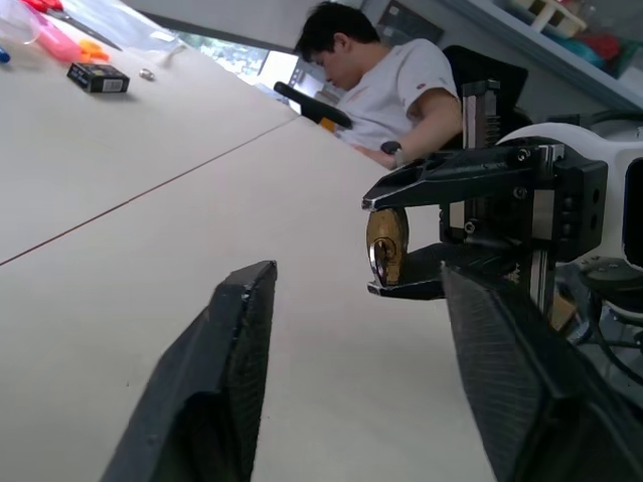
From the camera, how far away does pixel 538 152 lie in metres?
0.143

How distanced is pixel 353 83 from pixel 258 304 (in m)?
1.102

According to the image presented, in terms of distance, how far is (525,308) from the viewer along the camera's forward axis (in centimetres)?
7.1

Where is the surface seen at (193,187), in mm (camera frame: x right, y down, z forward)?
(-109, -46, 340)

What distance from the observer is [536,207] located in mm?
147

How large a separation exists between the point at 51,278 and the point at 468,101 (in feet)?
0.724

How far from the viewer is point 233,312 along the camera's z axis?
0.072 m

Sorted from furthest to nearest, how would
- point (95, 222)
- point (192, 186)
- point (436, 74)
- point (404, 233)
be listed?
point (436, 74) > point (192, 186) > point (95, 222) > point (404, 233)

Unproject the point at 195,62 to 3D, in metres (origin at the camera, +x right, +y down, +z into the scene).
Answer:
(-0.200, -0.285, 0.630)

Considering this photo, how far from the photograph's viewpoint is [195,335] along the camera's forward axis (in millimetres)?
68

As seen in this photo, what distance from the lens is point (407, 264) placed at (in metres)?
0.149

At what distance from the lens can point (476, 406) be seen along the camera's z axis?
0.077 meters

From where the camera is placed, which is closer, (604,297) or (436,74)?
(604,297)

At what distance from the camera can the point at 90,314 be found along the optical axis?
199 millimetres

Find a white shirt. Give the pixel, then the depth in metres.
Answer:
(397, 85), 0.995 metres

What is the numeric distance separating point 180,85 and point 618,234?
0.515 m

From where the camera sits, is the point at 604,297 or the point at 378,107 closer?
the point at 604,297

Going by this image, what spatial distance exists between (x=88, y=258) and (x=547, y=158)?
235 mm
